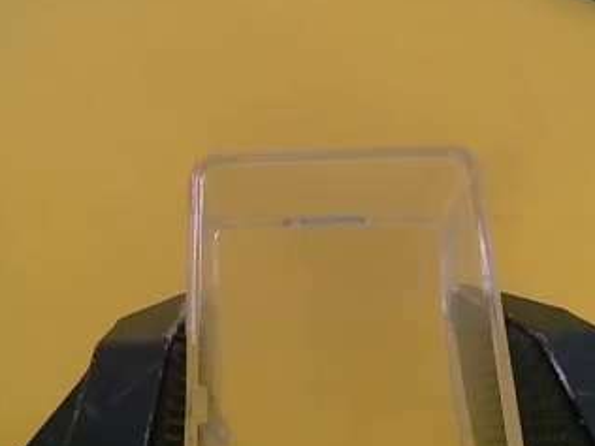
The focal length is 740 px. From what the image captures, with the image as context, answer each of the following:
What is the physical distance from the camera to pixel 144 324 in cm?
8.2

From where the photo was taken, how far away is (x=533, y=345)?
0.252 feet

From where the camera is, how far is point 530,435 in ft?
0.25

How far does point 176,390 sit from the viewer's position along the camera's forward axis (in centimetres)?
7.5

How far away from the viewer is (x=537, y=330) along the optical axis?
7.8cm

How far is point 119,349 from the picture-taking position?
2.94 inches

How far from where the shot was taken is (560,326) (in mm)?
79

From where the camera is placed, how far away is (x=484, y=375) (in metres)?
0.09
